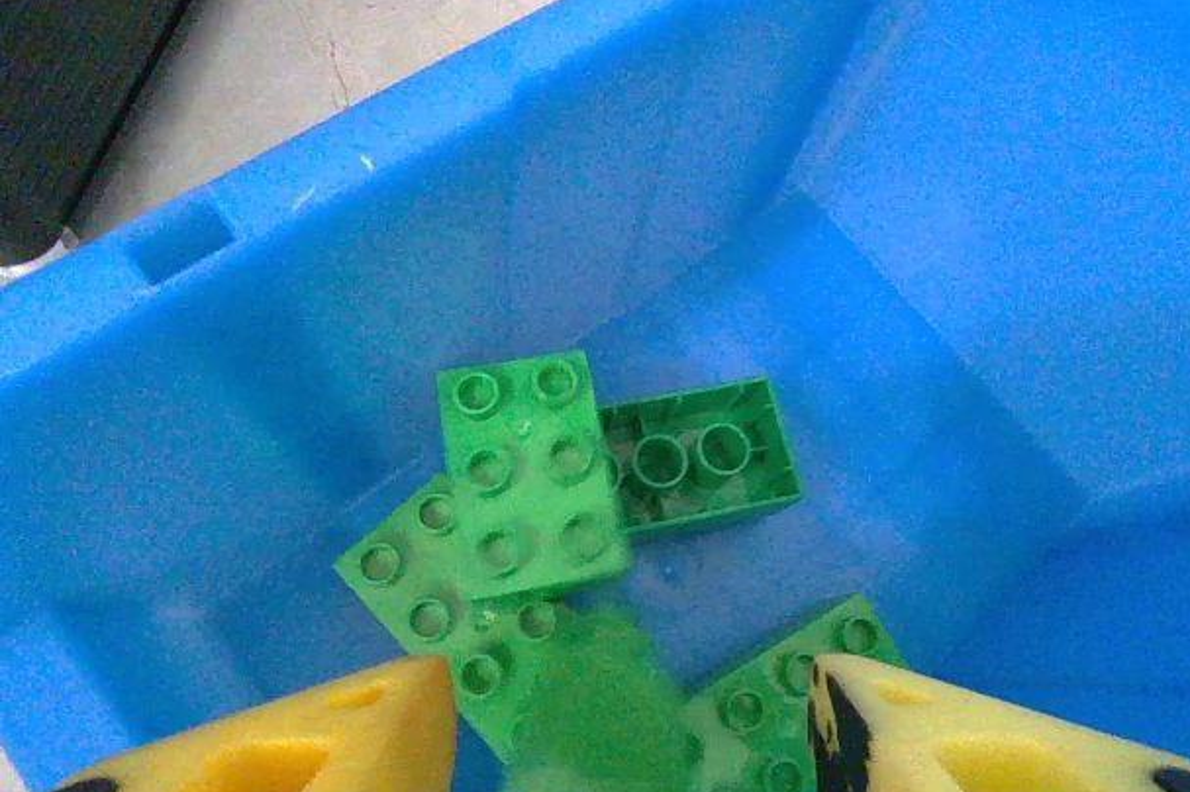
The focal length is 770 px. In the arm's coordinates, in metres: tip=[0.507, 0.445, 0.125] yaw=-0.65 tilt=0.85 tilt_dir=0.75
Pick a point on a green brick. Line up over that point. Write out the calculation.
Green brick: pixel (538, 510)
Going straight down, the gripper lands at: (571, 701)
Error right in the image: about -0.008 m
Error up in the image: about 0.035 m
Image right, in the arm's axes = (cos(yaw), sin(yaw)) = (cos(-0.65), sin(-0.65)) = (0.796, -0.605)
Image up, in the arm's axes = (-sin(yaw), cos(yaw)) = (0.605, 0.796)
Move = error right * image right + error up * image up = -0.008 * (0.796, -0.605) + 0.035 * (0.605, 0.796) = (0.015, 0.033) m
Goal = tip + move = (0.507, 0.445) + (0.015, 0.033) = (0.522, 0.478) m
Distance to move = sqrt(0.015^2 + 0.033^2) = 0.036 m
Lined up before the move (within 0.02 m)? 0.036 >= 0.02, so no
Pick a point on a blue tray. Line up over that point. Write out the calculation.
Blue tray: pixel (922, 179)
Going straight down, the gripper lands at: (571, 701)
Error right in the image: about 0.088 m
Error up in the image: about 0.125 m
Image right, in the arm's axes = (cos(yaw), sin(yaw)) = (cos(-0.65), sin(-0.65)) = (0.796, -0.605)
Image up, in the arm's axes = (-sin(yaw), cos(yaw)) = (0.605, 0.796)
Move = error right * image right + error up * image up = 0.088 * (0.796, -0.605) + 0.125 * (0.605, 0.796) = (0.146, 0.046) m
Goal = tip + move = (0.507, 0.445) + (0.146, 0.046) = (0.653, 0.491) m
Distance to move = sqrt(0.146^2 + 0.046^2) = 0.153 m
Lined up before the move (within 0.02 m)? 0.153 >= 0.02, so no
